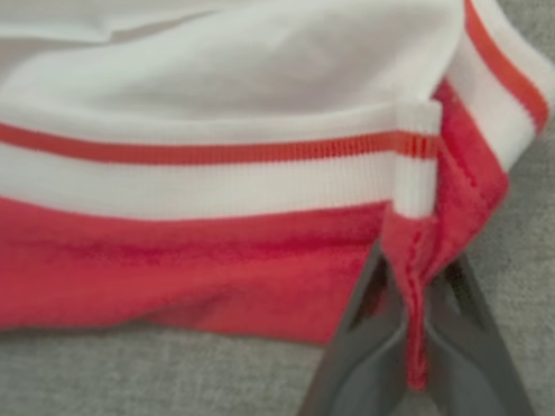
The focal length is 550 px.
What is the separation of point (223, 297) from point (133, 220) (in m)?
0.02

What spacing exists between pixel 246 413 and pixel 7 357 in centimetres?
5.2

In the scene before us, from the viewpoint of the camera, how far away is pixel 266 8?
0.10 metres

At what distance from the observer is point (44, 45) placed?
0.12 meters

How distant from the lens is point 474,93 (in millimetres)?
92

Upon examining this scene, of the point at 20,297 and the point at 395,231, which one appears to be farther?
the point at 20,297

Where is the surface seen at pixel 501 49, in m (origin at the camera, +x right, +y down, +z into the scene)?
(0.041, -0.029, 0.095)

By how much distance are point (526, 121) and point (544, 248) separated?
0.89 inches

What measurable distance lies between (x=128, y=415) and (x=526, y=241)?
0.08 m

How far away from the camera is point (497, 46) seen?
9.6cm

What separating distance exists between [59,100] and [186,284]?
44mm

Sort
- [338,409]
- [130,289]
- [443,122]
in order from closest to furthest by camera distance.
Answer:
[338,409] → [443,122] → [130,289]

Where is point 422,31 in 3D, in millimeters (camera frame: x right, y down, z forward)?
(25, -30, 91)

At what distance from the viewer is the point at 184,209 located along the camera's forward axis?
0.356ft

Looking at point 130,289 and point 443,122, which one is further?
point 130,289

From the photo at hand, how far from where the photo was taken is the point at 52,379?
0.11 metres

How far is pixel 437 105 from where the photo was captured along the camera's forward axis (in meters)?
0.08

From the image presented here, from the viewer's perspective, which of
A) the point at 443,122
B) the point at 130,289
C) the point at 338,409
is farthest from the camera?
the point at 130,289

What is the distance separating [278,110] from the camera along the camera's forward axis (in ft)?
0.35

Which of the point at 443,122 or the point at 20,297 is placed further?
the point at 20,297

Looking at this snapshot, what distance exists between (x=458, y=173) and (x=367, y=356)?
0.108 ft

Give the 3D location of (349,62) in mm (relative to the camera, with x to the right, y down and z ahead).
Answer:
(13, -26, 97)

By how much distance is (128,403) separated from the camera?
0.11 meters
